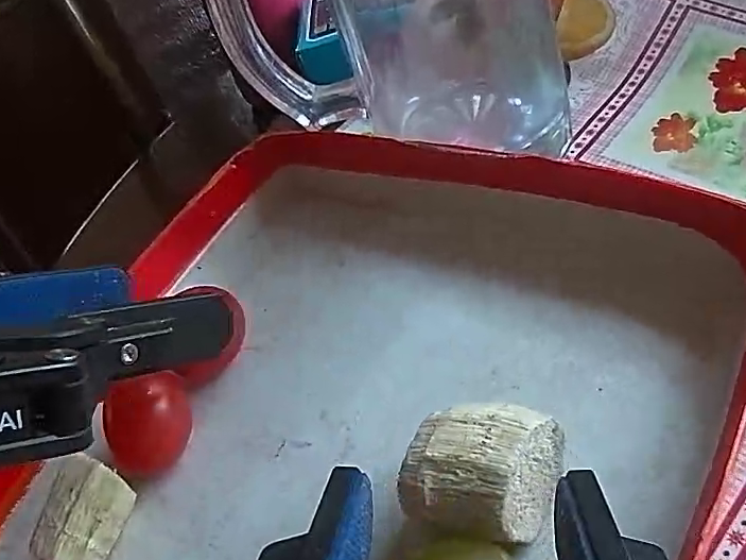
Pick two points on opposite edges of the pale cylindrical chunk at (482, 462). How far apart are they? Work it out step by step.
True size ~ 3.1 cm
Edge pixels: (464, 534), (499, 402)
Size in pixels = sqrt((499 - 464)**2 + (534 - 402)**2) = 137 px
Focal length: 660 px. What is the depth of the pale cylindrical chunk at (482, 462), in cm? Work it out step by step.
Depth = focal length * true size / size in pixels = 660 * 3.1 / 137 = 14.9 cm
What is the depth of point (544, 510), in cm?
15.7
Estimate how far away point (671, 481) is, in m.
0.157
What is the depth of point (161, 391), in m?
0.187
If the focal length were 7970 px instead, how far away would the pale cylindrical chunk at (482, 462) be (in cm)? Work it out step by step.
Depth = focal length * true size / size in pixels = 7970 * 3.1 / 137 = 180.3 cm
